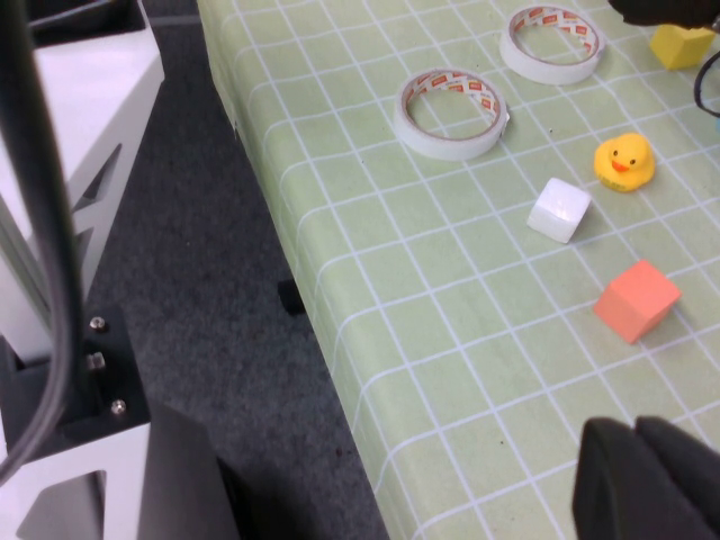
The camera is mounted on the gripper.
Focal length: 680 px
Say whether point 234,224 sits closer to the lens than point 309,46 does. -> nope
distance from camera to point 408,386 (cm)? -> About 45.7 centimetres.
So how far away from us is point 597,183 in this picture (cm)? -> The depth is 55.8 centimetres.
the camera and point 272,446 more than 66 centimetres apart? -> yep
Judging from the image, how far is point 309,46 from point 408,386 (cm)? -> It's about 34.4 centimetres.
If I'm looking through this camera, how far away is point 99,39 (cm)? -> I'd say 55.5 centimetres.
